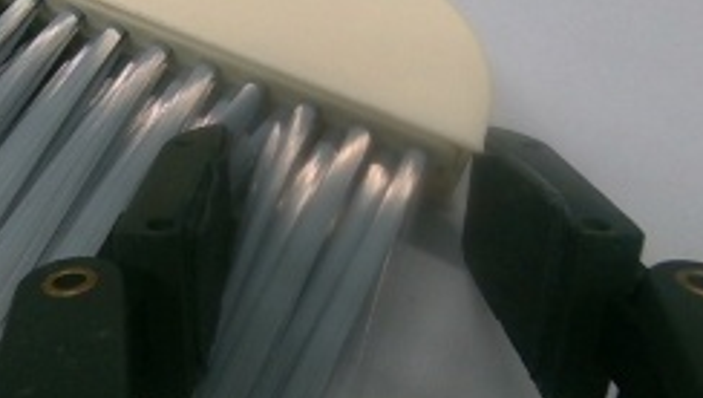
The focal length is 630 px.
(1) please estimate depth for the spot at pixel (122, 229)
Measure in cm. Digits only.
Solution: 6.8
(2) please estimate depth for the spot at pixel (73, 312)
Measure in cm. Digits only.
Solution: 6.1
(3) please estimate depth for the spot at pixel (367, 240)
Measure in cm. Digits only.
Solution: 9.8
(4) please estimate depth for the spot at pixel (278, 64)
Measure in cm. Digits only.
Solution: 10.1
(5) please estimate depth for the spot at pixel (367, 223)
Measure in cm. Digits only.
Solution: 10.0
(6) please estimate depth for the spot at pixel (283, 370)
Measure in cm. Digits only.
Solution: 9.2
